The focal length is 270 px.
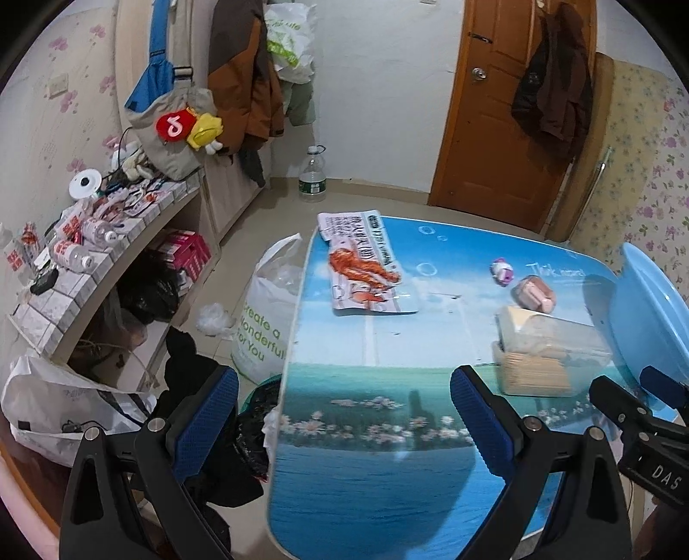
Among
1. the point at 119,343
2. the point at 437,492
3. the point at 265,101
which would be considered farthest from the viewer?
the point at 265,101

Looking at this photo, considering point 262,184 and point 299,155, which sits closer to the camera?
point 262,184

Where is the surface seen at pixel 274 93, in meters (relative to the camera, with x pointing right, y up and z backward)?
(-0.249, 0.712, -0.731)

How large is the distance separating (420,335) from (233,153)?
2.995 feet

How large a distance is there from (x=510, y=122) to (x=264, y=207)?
1.516 metres

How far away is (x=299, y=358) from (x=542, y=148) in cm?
178.1

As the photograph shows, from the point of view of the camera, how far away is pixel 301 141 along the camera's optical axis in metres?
1.345

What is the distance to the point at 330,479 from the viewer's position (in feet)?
0.406

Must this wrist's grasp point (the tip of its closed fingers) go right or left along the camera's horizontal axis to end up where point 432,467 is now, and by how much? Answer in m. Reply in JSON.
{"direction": "right", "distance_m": 0.055}

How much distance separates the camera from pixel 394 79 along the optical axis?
3.352ft

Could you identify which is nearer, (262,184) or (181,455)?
(181,455)

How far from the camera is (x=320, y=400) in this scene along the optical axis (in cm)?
16.0

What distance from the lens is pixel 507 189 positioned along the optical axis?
1346 millimetres

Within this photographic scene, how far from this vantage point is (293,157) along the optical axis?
1418 millimetres

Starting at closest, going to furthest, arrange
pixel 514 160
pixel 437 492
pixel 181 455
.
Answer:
pixel 181 455 → pixel 437 492 → pixel 514 160

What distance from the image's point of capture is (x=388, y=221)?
323 millimetres

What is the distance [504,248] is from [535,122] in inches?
52.30

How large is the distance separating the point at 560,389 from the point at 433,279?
161mm

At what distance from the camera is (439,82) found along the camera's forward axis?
98.9 cm

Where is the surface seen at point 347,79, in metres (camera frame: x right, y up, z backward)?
(0.020, 1.105, -1.051)

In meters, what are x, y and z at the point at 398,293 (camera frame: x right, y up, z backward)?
(0.047, -0.001, -0.223)

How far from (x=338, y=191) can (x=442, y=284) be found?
143.4cm

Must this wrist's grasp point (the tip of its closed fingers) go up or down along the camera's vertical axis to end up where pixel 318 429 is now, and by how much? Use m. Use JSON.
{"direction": "down", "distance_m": 0.050}

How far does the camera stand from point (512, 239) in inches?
12.99

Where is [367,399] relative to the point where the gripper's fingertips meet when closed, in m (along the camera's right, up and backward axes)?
(0.016, -0.036, -0.032)

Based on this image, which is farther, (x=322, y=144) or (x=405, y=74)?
(x=322, y=144)

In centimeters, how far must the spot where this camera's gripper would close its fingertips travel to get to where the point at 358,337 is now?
6.8
